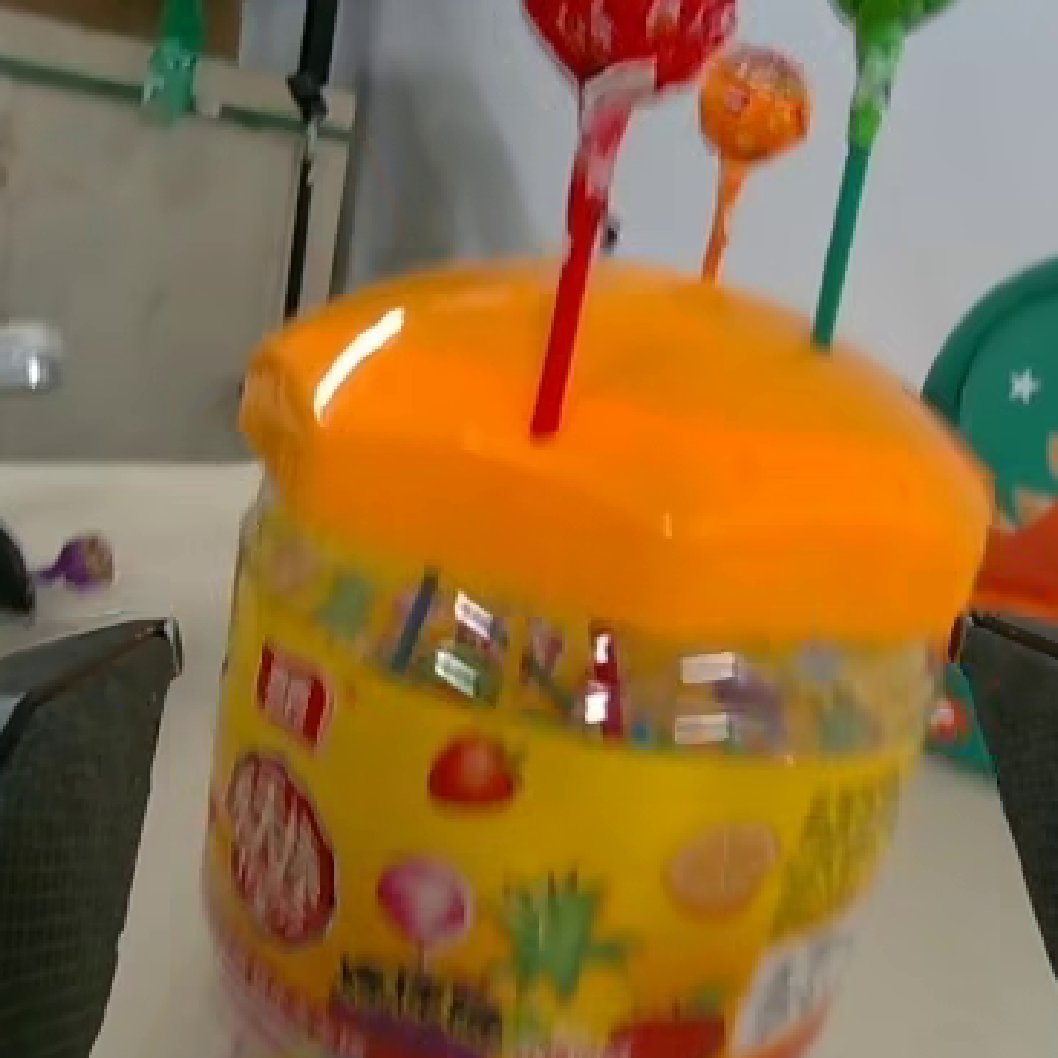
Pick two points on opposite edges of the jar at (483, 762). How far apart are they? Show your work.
True span ≈ 12.2 cm
Endpoints: (218, 739), (902, 800)
Span in pixels = √((902 − 218)² + (800 − 739)²) = 687 px
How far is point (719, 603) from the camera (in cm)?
16.1
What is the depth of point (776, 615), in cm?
16.5
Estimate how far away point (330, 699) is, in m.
0.18
